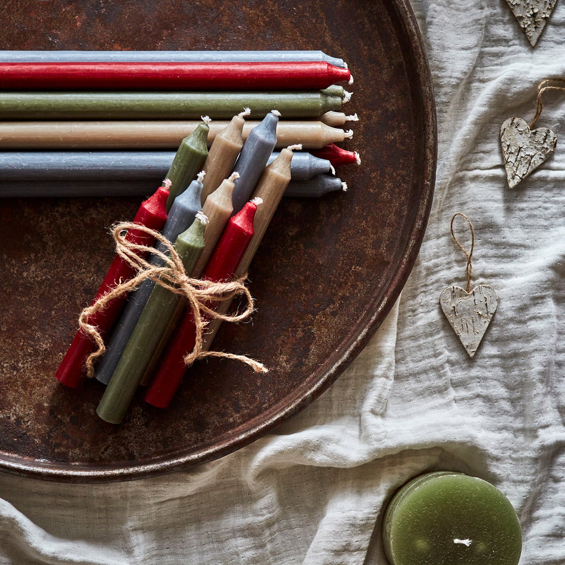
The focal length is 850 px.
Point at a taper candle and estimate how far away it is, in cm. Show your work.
Location: (211, 235)
Edges: (145, 384), (235, 172)
Size in pixels = √((235 − 145)² + (384 − 172)²) = 230 px
Actual size ≈ 17.3 cm
Depth = focal length × actual size ÷ size in pixels = 850 × 17.3 ÷ 230 = 63.9 cm
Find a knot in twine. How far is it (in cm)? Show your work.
Location: (175, 284)
Edges: (116, 251), (266, 369)
Size in pixels = √((266 − 116)² + (369 − 251)²) = 191 px
Actual size ≈ 14.3 cm
Depth = focal length × actual size ÷ size in pixels = 850 × 14.3 ÷ 191 = 63.6 cm
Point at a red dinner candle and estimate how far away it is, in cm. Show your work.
Location: (187, 325)
Edges: (152, 404), (252, 201)
Size in pixels = √((252 − 152)² + (404 − 201)²) = 226 px
Actual size ≈ 17.6 cm
Depth = focal length × actual size ÷ size in pixels = 850 × 17.6 ÷ 226 = 66.2 cm
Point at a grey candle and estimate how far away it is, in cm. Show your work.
Location: (144, 291)
Edges: (100, 380), (200, 175)
Size in pixels = √((200 − 100)² + (380 − 175)²) = 228 px
Actual size ≈ 17.6 cm
Depth = focal length × actual size ÷ size in pixels = 850 × 17.6 ÷ 228 = 65.6 cm
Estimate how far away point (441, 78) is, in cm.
74.4
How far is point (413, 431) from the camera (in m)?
0.729
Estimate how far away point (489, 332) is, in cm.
75.4
